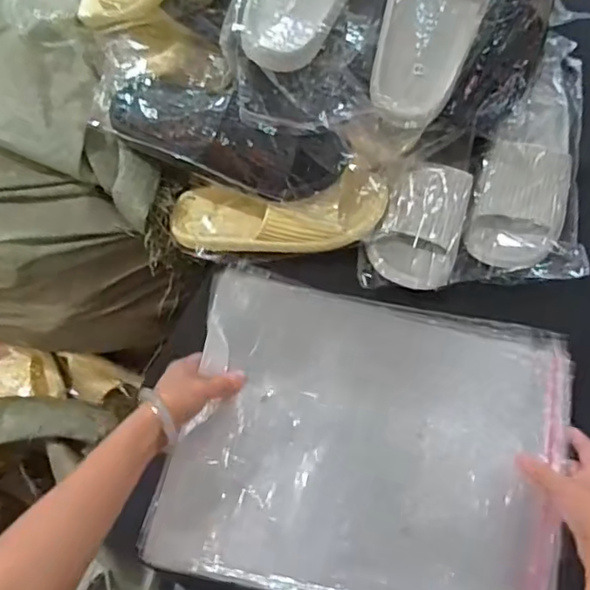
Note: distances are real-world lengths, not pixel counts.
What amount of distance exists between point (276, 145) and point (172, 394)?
10.90 inches

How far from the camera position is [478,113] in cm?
64.0

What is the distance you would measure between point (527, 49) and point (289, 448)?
19.91 inches

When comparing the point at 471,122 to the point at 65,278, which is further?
the point at 65,278

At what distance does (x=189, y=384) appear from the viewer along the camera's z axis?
0.561m

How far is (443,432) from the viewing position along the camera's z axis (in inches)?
23.17

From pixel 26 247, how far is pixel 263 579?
454 millimetres

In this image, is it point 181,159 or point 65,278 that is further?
point 65,278

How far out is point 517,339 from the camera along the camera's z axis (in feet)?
2.014

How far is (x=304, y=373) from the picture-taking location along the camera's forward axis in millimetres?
606

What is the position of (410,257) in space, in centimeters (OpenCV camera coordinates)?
(13.4, -4.3, 66.1)

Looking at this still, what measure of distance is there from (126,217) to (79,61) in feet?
0.737

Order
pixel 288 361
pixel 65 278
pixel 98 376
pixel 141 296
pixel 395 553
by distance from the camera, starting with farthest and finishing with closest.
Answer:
pixel 98 376 → pixel 141 296 → pixel 65 278 → pixel 288 361 → pixel 395 553

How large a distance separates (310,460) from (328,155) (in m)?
0.321

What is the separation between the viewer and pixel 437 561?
544 millimetres

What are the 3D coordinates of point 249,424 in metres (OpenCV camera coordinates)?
(-0.047, 0.136, 0.590)

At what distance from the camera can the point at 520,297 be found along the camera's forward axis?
0.871 m

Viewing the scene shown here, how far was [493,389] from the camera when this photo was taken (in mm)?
595

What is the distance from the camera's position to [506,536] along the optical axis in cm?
54.7

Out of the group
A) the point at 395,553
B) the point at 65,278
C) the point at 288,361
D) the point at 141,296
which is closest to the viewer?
the point at 395,553

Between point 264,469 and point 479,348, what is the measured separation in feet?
0.856

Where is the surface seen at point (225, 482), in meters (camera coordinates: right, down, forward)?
(-0.069, 0.188, 0.566)
